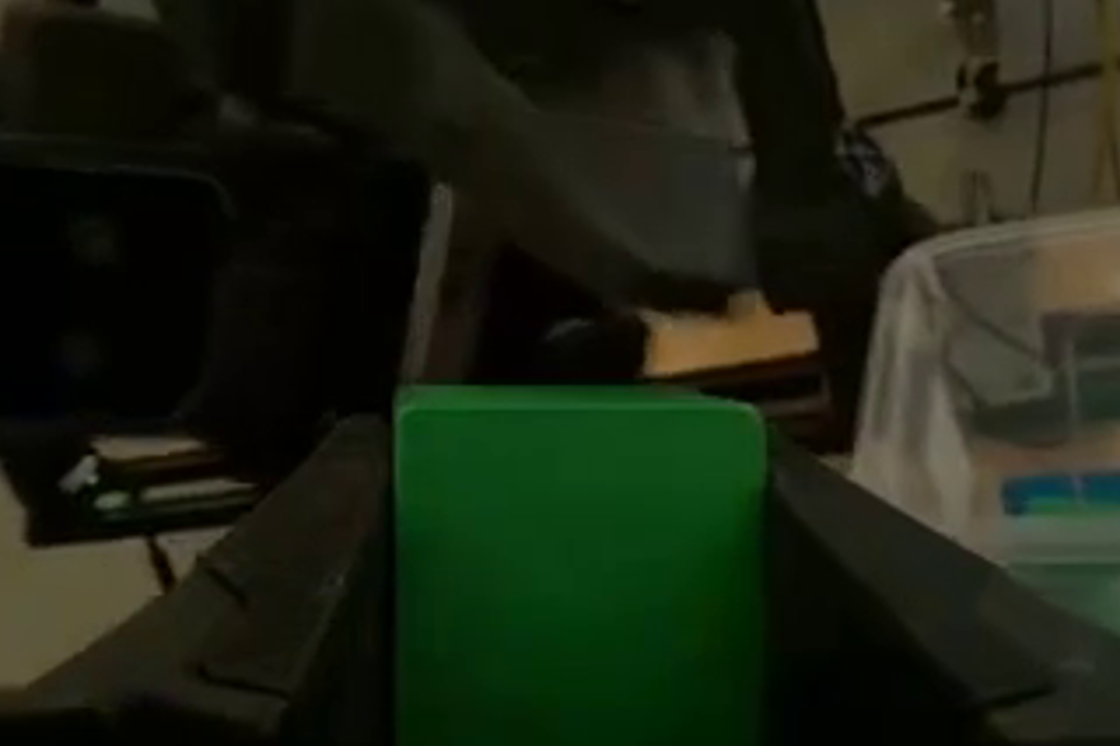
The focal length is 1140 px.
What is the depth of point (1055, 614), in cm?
6.7
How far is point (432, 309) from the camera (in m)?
0.17
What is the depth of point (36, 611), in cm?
220.2
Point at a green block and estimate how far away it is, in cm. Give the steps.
Location: (575, 495)
Endpoints: (397, 586), (757, 586)
Span in the image = 757 - 397 = 360 px
Real span ≈ 2.9 cm
Distance from the camera = focal length × real span / span in the image = 1140 × 2.9 / 360 = 9.2 cm
